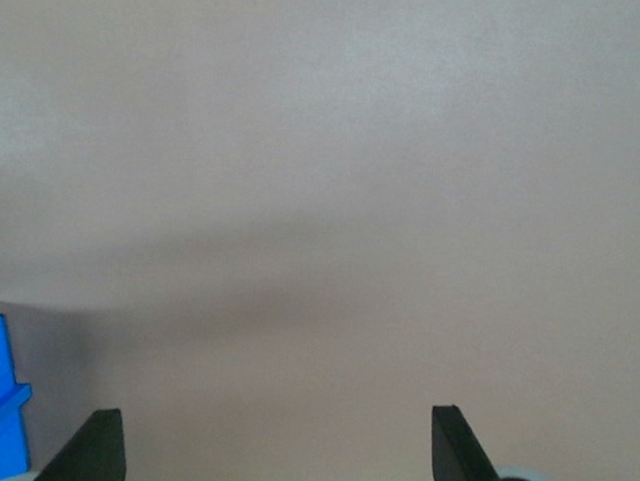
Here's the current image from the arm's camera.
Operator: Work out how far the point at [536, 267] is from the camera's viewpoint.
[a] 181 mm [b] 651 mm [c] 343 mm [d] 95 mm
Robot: b
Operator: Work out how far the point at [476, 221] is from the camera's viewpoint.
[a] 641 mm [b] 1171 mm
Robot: a
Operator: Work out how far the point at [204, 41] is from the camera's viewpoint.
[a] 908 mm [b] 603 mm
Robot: b
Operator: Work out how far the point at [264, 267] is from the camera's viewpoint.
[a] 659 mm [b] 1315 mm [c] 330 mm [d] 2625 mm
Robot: a
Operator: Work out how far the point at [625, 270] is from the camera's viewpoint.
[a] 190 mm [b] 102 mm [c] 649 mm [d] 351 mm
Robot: c
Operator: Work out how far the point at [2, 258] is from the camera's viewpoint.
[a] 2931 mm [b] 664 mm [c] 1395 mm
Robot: b
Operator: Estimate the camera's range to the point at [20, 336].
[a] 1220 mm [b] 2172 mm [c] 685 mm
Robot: c
